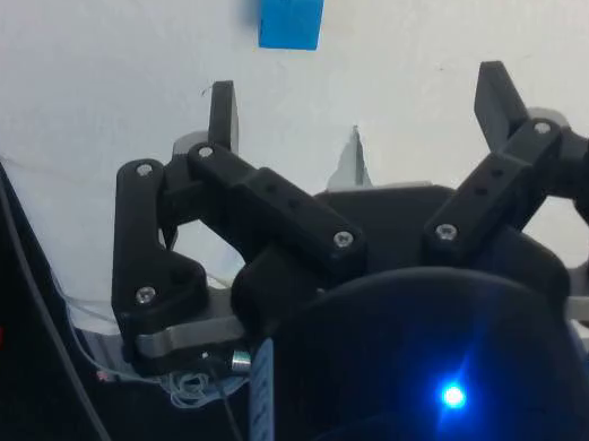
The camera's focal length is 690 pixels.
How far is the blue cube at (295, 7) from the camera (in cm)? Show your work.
Actual size: about 5.1 cm
Edge pixels: (258, 7), (322, 7)
Apparent size = 322 - 258 = 64 px
Distance from the camera = focal length * actual size / apparent size = 690 * 5.1 / 64 = 55.0 cm
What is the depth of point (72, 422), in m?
1.117
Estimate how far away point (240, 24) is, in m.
0.614
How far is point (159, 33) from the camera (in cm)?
62.0
